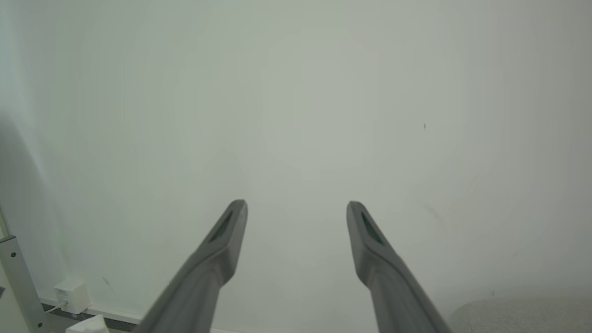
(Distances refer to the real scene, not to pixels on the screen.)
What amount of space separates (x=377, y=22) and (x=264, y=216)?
1.453ft

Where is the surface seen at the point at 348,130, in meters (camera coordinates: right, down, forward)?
(0.100, -0.071, 0.505)

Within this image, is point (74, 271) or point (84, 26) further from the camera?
point (74, 271)

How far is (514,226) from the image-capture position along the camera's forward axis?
456mm

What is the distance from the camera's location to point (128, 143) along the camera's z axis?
2.099 feet

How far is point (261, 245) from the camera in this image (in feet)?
1.965

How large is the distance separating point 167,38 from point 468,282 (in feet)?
2.678

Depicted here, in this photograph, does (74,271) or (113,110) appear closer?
(113,110)

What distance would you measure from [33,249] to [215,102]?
895 millimetres

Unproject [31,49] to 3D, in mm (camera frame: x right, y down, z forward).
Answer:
(-688, -308, 658)

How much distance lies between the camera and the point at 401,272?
72mm

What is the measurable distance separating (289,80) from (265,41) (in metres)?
0.087

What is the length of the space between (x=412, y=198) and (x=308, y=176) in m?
0.214

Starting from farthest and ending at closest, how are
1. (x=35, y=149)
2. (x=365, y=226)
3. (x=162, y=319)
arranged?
(x=35, y=149), (x=365, y=226), (x=162, y=319)

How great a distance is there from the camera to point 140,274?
0.715 metres

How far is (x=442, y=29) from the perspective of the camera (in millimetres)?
437

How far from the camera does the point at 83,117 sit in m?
0.660

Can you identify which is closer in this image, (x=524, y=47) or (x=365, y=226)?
(x=365, y=226)

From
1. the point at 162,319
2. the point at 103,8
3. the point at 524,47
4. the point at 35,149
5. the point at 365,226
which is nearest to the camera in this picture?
the point at 162,319

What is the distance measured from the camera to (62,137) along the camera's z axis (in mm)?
692

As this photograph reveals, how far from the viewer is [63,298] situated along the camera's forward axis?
756 millimetres

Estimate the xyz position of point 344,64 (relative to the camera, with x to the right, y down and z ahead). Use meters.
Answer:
(0.088, -0.188, 0.486)

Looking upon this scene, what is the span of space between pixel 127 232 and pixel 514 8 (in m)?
0.981
